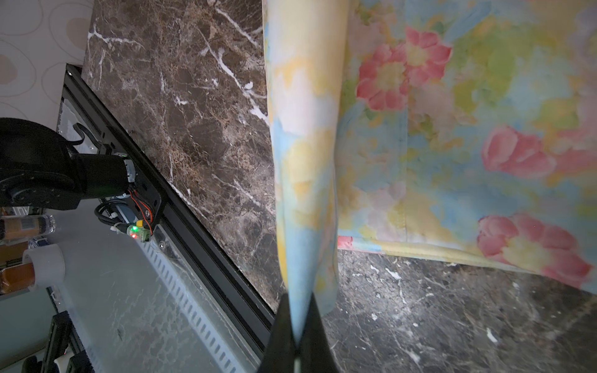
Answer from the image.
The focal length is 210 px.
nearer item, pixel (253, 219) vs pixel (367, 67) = pixel (367, 67)
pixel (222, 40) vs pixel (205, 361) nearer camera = pixel (222, 40)
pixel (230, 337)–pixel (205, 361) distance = 0.072 metres
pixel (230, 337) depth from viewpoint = 0.271 metres
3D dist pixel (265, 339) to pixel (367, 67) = 0.287 metres
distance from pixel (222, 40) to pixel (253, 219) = 0.205 metres
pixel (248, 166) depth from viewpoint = 0.246 metres
